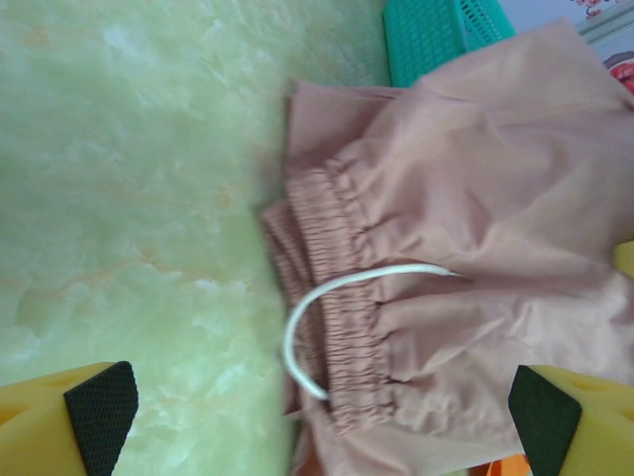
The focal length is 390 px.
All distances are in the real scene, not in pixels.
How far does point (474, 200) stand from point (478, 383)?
11.4cm

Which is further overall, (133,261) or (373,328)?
(373,328)

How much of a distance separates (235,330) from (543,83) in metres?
0.260

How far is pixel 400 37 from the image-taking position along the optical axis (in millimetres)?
462

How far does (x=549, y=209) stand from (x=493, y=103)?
0.080m

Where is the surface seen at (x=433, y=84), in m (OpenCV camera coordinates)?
(0.076, -0.100, 0.253)

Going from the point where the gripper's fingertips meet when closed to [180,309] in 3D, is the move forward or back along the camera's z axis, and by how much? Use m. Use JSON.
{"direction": "forward", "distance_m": 0.115}

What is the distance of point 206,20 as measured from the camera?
27.5 cm

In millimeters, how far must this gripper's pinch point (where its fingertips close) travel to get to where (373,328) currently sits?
151

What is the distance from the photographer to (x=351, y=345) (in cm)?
23.7

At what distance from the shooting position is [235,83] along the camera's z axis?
0.281 metres

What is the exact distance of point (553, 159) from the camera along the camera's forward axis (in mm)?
255

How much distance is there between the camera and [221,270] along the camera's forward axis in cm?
23.5

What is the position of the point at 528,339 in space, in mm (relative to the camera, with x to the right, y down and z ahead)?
(122, 59, 222)

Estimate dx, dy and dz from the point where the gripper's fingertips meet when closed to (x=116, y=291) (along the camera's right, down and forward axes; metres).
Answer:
(-0.099, -0.004, 0.093)

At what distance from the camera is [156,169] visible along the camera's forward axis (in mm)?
219

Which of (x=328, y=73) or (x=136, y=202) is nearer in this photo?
(x=136, y=202)

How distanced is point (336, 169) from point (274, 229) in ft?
0.188

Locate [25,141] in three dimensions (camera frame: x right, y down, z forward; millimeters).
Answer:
(-132, -44, 175)

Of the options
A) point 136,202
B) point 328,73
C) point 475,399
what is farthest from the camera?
point 328,73

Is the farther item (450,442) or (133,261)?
(450,442)

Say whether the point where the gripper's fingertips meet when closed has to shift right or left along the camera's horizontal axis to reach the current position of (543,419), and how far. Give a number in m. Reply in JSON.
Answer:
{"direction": "right", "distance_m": 0.046}

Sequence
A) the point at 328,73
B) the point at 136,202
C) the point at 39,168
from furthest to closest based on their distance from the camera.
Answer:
the point at 328,73
the point at 136,202
the point at 39,168

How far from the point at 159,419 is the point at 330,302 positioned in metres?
0.110

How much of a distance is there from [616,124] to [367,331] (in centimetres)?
21.5

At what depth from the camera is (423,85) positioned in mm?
252

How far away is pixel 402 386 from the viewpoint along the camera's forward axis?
0.767 feet
